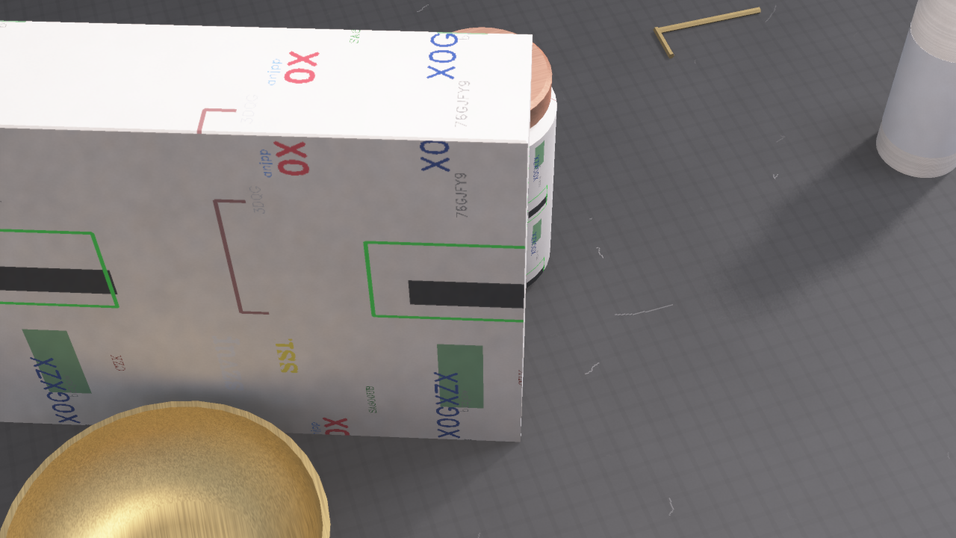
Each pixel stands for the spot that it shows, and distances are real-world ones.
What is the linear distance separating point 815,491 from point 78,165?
339 millimetres

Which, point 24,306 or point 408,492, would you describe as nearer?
point 24,306

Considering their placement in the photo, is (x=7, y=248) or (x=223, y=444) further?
(x=223, y=444)

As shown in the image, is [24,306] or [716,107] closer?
[24,306]

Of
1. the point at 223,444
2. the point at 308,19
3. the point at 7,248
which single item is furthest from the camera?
the point at 308,19

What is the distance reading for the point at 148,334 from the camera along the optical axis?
1.861 feet

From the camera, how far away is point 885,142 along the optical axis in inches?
28.34

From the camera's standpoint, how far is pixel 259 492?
589 millimetres

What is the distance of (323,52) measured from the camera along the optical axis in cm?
49.9

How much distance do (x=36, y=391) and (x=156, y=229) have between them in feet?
0.446

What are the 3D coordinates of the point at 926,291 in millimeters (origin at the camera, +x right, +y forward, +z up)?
(220, 670, -11)

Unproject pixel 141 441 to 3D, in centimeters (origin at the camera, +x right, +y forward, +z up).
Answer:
(-14.6, 59.2, -7.5)

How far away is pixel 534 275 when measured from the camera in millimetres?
664

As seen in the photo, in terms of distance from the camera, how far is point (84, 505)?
58.2 centimetres

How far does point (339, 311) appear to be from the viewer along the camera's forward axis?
548 mm

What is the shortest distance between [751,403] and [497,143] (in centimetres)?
22.5

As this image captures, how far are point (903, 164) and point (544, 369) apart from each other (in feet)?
0.753

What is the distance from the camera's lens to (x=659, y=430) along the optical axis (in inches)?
24.40

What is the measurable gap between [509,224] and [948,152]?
1.017 feet

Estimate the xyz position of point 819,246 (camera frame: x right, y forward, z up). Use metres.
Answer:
(0.172, 0.689, 0.011)

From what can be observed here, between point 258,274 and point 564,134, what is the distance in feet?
0.848

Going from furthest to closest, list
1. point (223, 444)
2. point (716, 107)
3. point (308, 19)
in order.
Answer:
point (308, 19) > point (716, 107) > point (223, 444)

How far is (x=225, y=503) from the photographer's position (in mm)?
592
